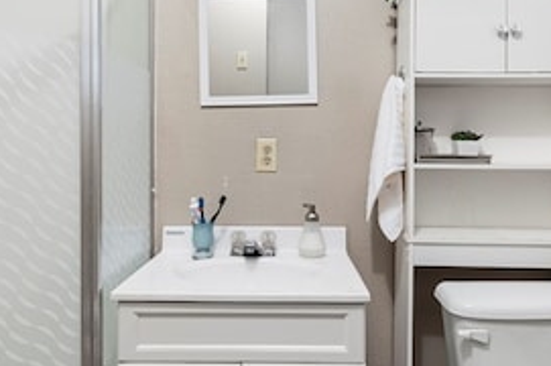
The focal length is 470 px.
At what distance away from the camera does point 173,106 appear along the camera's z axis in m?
1.79

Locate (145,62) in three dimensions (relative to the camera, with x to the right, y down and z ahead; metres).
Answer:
(-0.47, -0.45, 1.71)

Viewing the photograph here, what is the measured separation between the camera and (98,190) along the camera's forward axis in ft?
4.48

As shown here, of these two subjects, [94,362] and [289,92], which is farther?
[289,92]

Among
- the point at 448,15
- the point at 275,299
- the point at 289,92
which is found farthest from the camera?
the point at 289,92

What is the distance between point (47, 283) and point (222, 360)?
53cm

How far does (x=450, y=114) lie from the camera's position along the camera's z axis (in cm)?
171

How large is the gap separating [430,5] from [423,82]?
0.91 ft

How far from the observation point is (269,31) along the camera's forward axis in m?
1.75

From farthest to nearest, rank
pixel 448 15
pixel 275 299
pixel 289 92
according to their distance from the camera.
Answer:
1. pixel 289 92
2. pixel 448 15
3. pixel 275 299

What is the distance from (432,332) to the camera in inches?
70.5

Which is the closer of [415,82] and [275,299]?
[275,299]

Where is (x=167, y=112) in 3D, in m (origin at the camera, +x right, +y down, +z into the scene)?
(-0.41, -0.28, 1.80)

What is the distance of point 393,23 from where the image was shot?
174 cm

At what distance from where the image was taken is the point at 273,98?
1769mm

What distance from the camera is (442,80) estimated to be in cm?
157

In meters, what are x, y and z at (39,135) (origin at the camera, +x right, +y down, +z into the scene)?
(-0.64, -0.14, 1.29)

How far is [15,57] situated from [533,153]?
171cm

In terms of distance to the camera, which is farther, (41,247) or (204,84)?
(204,84)

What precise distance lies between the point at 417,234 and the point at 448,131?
0.41 m

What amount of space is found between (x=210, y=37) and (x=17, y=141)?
798 mm

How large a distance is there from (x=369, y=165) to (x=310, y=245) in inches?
14.9

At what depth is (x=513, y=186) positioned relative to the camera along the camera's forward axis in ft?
5.67
